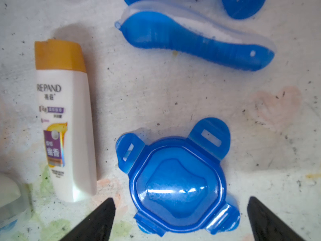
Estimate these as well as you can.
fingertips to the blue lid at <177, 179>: 2.4 centimetres.
